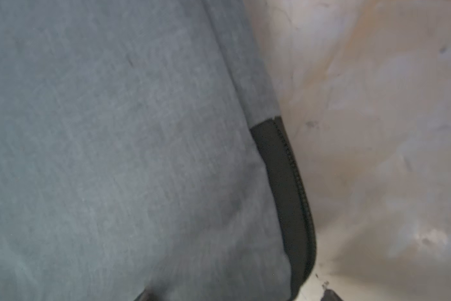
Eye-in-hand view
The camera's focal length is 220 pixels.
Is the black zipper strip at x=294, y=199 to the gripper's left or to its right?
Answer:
right
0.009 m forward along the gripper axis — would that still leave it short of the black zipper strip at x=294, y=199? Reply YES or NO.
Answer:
YES.
